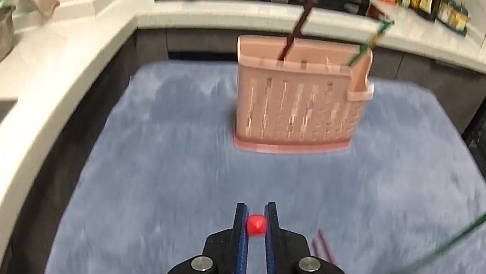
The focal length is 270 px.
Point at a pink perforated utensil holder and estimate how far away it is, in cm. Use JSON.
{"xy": [305, 102], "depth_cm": 34.3}
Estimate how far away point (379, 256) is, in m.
0.296
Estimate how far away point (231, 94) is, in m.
0.489
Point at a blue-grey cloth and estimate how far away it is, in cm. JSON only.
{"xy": [165, 178], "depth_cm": 35.3}
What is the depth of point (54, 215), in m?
0.358
